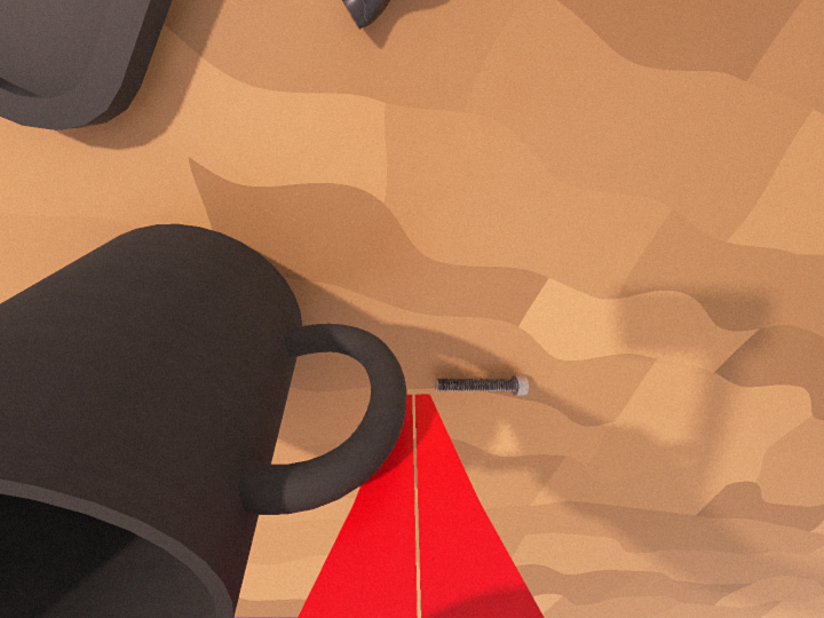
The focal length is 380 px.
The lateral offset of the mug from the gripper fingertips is forty-five millimetres to the left.
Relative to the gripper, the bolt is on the right.
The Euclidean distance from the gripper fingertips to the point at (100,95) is one hundred twenty millimetres.
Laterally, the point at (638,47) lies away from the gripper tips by seventy-two millimetres to the right.
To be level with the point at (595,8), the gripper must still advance seventy millimetres.
